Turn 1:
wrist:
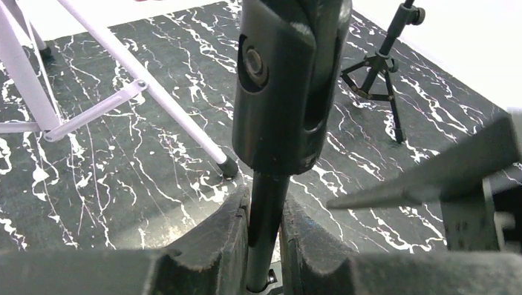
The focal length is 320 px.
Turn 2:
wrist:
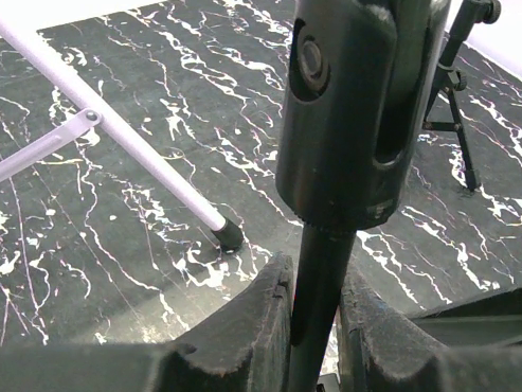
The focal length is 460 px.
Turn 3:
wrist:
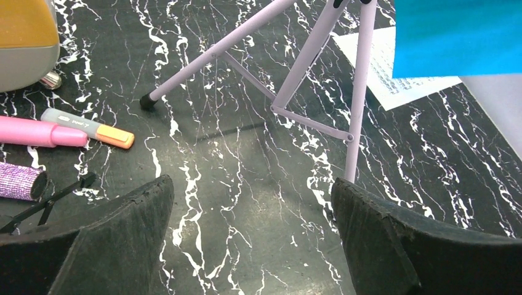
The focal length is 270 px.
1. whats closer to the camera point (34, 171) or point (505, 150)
The nearer one is point (34, 171).
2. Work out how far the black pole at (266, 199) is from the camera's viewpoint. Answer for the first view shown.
Estimated at 105 millimeters.
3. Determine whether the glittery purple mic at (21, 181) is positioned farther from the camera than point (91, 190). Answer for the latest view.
no
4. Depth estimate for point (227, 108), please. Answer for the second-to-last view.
Its depth is about 507 millimeters.
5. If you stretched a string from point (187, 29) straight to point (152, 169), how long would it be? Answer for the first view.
roughly 316 millimeters
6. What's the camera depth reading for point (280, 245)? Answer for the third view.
371 millimeters, roughly.
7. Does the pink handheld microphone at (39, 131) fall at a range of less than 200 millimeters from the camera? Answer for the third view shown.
no
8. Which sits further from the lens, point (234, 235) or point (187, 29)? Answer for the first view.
Point (187, 29), by depth.
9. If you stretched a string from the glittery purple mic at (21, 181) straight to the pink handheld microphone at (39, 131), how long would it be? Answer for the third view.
Best guess: 66 millimeters.
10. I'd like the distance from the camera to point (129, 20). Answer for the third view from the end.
Estimated at 580 millimeters.
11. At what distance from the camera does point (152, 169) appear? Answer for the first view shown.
387 millimeters from the camera.
